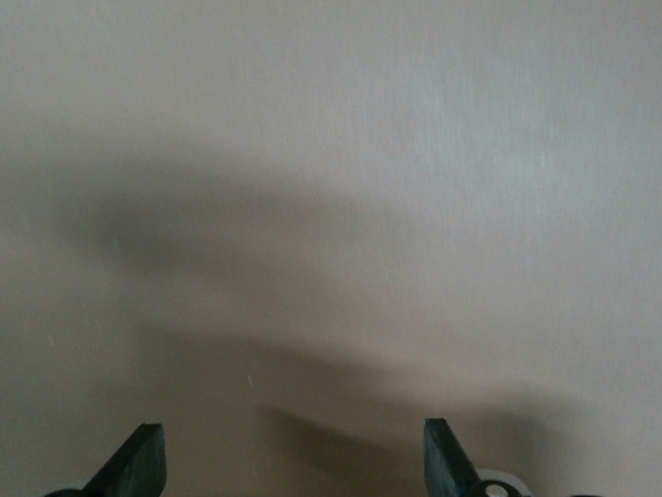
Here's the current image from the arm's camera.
Estimate how far from the lens the spot at pixel (370, 467) is.
A: 20 cm
B: 13 cm
Answer:
A
the depth at the spot at pixel (570, 335)?
A: 19 cm
B: 35 cm
C: 66 cm
D: 125 cm
Answer:
A
distance from camera to the spot at pixel (117, 417)?
A: 43 cm
B: 19 cm
Answer:
B
Depth reading at the spot at pixel (594, 146)?
A: 8 cm
B: 5 cm
C: 17 cm
D: 12 cm
Answer:
C
What depth does the camera see the spot at pixel (199, 357) at?
A: 2 cm
B: 19 cm
C: 5 cm
D: 9 cm
Answer:
B
Checking: how far is the spot at pixel (217, 71) from my camera right now?
A: 17 cm
B: 31 cm
Answer:
A
